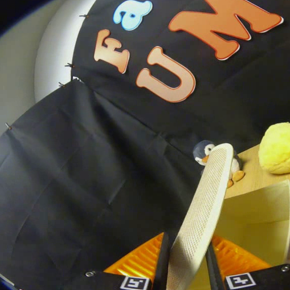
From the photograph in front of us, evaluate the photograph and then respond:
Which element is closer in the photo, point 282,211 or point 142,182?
point 282,211

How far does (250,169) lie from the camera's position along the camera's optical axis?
1.777 feet

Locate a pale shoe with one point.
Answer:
(203, 209)

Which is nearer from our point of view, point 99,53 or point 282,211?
point 282,211

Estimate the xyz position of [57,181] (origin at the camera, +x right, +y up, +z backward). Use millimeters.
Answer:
(-578, -235, -944)

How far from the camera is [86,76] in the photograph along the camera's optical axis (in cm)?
116.1

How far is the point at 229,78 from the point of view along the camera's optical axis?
1.904 ft

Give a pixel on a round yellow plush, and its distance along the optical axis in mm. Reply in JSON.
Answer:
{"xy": [283, 147], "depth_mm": 320}

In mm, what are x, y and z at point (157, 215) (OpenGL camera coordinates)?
(65, -516, -979)

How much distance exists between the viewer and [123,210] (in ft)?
3.11

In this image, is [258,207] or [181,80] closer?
[258,207]

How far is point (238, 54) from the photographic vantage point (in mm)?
474

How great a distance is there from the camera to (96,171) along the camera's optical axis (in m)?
1.03

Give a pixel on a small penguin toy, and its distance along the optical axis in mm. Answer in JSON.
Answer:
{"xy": [203, 152], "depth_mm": 579}

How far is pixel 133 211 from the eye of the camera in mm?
956

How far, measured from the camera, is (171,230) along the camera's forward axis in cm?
95.1

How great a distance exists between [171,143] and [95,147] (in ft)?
1.71

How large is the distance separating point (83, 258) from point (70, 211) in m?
0.35

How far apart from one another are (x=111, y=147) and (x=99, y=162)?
0.442 feet

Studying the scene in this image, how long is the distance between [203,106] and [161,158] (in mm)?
497
